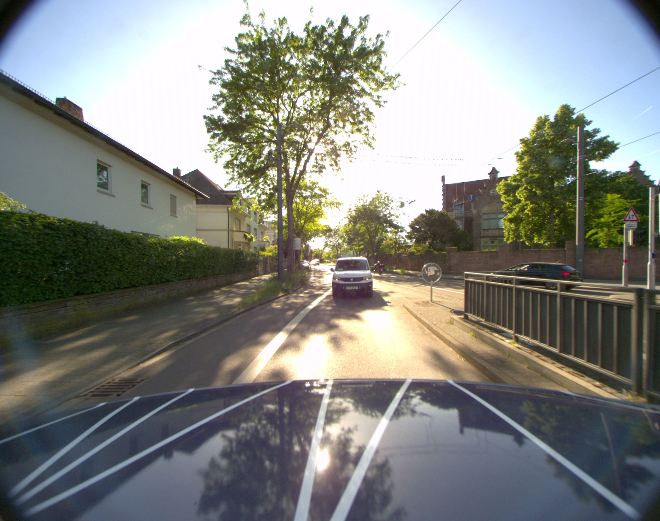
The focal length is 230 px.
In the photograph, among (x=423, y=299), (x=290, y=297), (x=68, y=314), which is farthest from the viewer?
(x=290, y=297)

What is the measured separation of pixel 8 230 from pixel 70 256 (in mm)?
928

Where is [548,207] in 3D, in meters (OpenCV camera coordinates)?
(22.57, -5.76, 24.14)

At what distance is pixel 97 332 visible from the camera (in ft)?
16.9

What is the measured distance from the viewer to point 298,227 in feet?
93.5

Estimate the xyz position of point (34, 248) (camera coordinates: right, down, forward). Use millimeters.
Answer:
(-5307, -254, 4145)

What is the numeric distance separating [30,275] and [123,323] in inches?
87.9

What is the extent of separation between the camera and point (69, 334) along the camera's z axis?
4800mm

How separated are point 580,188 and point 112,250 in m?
25.0

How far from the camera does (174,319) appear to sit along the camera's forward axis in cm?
647

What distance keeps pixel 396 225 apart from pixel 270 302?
3061 centimetres

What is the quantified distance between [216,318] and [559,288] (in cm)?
1550

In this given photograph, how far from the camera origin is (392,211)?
3959 centimetres

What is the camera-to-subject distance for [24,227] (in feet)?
13.8

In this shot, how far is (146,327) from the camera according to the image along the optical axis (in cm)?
569

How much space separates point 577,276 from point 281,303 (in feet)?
45.2

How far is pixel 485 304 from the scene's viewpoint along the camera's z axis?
4.04 meters

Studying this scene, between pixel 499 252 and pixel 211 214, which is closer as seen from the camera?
pixel 499 252

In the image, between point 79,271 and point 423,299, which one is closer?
point 79,271

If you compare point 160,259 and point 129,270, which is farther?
point 160,259

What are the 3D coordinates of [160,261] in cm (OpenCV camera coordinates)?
(-552, -6, 751)

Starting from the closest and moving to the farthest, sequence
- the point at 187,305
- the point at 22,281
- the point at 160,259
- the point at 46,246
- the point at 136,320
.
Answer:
1. the point at 22,281
2. the point at 46,246
3. the point at 136,320
4. the point at 160,259
5. the point at 187,305

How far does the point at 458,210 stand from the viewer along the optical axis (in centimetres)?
4584
